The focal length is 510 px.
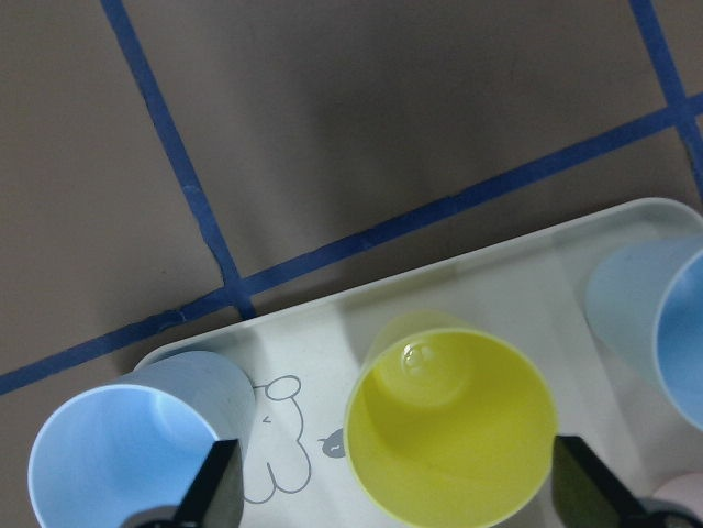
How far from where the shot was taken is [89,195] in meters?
0.258

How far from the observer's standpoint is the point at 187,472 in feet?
0.822

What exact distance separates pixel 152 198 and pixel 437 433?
18.2cm

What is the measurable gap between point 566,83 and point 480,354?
0.139 m

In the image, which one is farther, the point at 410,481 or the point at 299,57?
the point at 299,57

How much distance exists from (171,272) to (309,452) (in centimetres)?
11.8

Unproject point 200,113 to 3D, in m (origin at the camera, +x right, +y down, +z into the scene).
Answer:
(-0.077, -0.076, 0.253)

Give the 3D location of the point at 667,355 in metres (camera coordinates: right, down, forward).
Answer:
(0.148, 0.042, 0.240)

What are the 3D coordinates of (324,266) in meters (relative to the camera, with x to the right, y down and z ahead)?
(-0.015, 0.000, 0.261)

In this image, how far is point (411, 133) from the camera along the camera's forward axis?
0.253m

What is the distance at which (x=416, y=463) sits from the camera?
0.220 m

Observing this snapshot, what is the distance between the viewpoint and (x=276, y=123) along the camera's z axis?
0.253 meters

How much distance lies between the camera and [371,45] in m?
0.249

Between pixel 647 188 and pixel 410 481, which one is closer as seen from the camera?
pixel 410 481

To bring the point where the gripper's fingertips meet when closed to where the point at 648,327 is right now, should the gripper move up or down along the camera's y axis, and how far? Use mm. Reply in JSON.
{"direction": "up", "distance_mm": 36}

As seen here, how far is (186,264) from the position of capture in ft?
0.858

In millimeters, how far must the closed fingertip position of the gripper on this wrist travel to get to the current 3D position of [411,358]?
97

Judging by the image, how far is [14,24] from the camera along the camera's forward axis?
250 millimetres

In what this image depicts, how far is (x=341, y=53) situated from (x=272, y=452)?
0.207 m

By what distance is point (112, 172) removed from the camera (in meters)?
0.257

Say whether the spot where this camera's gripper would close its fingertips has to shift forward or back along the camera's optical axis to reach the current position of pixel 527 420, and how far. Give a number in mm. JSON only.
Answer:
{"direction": "forward", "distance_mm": 40}

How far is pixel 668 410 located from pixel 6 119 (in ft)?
1.205

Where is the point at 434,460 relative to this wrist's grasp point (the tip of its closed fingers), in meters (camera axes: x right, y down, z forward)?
(0.022, 0.027, 0.061)

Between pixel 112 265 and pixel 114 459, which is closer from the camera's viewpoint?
pixel 114 459

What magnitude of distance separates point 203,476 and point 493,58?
223mm
